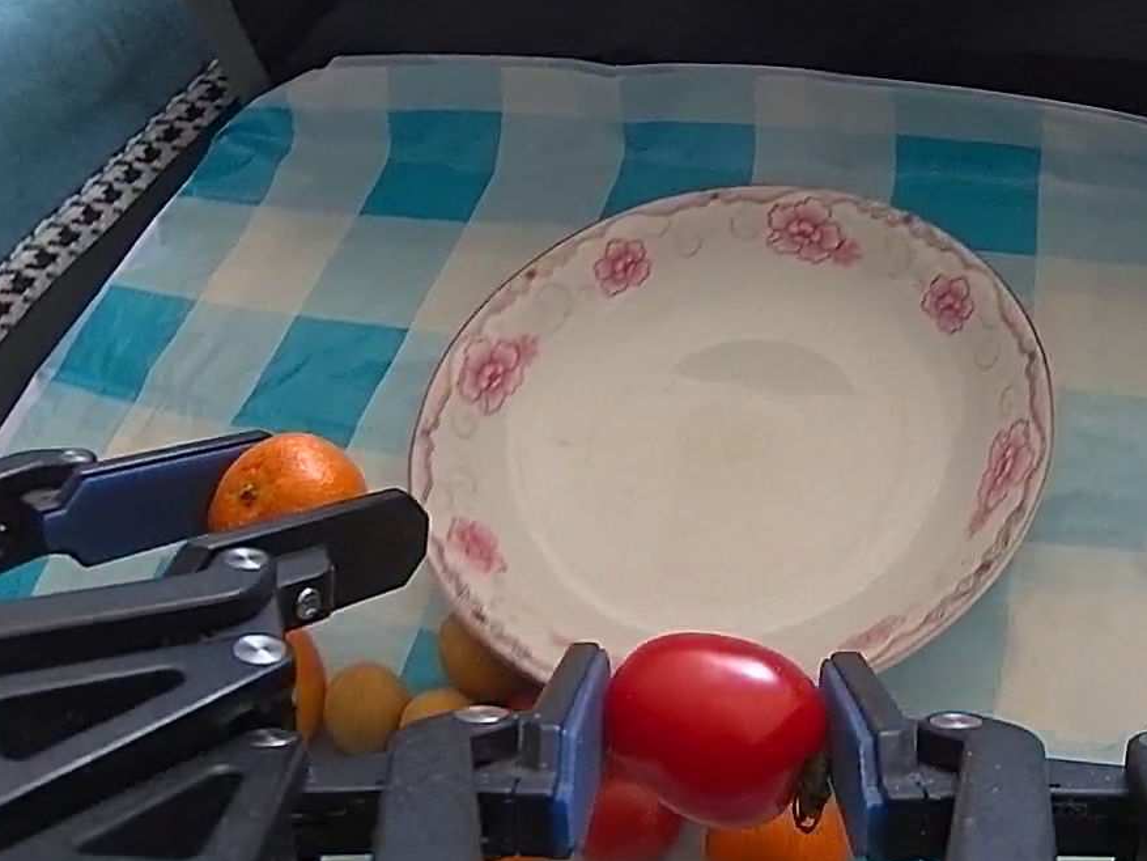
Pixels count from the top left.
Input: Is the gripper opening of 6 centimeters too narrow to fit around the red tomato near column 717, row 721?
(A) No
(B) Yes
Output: (A) No
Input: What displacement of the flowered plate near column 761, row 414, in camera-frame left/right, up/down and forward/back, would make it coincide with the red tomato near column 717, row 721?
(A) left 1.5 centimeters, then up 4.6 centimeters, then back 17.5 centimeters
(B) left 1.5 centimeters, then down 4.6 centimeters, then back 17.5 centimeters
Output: (B) left 1.5 centimeters, then down 4.6 centimeters, then back 17.5 centimeters
